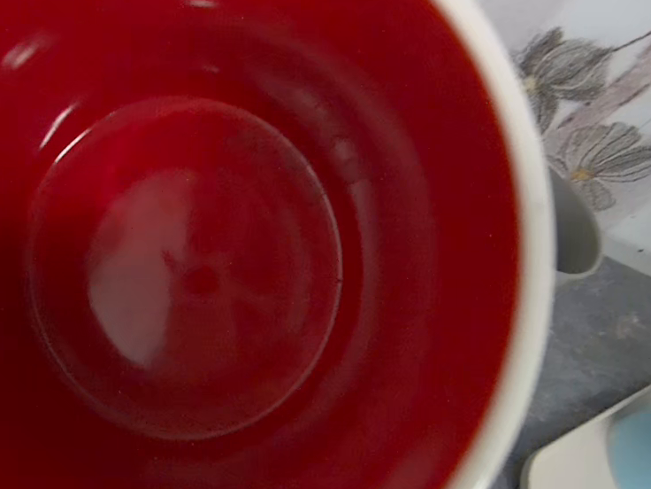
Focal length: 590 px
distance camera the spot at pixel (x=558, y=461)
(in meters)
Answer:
0.464 meters
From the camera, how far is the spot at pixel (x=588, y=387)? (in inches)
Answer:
20.5 inches
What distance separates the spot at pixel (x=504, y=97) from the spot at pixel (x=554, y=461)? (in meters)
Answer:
0.432 meters
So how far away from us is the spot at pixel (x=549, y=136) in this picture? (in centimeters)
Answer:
55.9 centimeters
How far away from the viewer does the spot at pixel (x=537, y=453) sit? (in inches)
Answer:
18.0 inches
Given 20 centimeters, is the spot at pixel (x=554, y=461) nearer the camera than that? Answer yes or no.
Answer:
No
